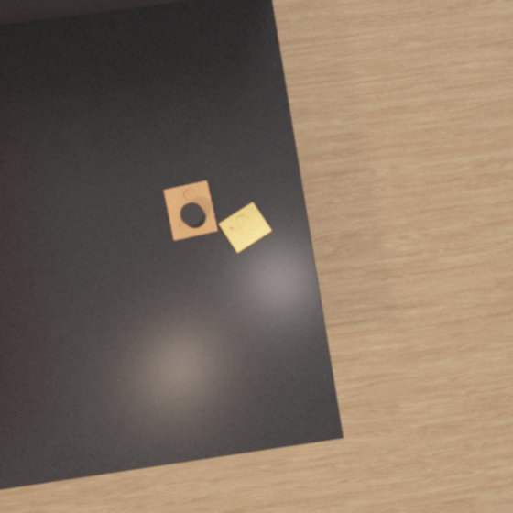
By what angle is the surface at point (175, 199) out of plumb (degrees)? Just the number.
90

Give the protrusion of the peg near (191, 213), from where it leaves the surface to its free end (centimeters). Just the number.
3.2

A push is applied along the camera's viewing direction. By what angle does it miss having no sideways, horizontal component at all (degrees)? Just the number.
6

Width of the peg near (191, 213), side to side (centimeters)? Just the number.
4.6

